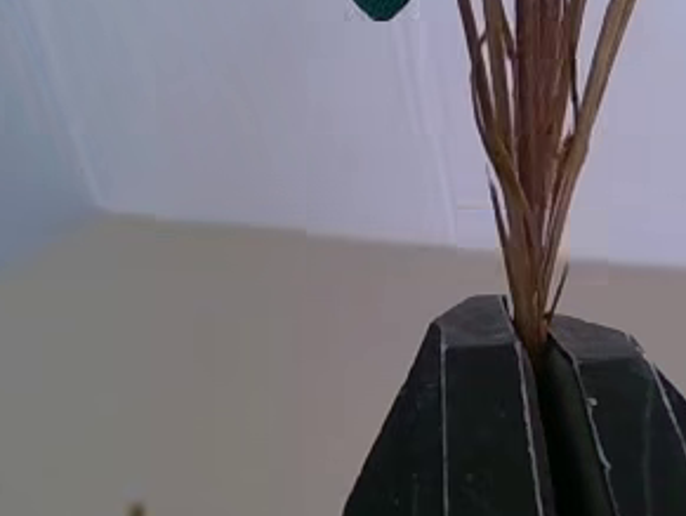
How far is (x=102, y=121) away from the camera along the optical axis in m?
0.88

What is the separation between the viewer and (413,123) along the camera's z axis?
2.248ft

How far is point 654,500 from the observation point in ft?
0.21

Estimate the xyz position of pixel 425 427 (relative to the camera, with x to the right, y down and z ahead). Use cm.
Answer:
(0.6, 1.3, 7.1)

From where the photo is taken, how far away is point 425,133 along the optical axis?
683 millimetres

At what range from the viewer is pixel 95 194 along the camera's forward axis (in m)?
0.92

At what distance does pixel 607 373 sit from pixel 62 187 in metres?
0.91

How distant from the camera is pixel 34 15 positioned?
2.867 feet

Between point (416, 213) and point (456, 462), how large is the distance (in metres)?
0.65

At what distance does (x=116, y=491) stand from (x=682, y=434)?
0.49m

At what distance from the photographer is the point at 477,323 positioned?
8.6 cm

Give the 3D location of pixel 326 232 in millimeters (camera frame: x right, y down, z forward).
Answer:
(-12, -22, 791)

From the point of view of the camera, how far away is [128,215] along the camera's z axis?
91.3cm

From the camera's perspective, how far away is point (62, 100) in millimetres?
893

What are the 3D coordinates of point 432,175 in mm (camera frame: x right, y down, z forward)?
(68, -62, 694)

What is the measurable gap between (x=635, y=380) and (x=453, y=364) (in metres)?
0.01
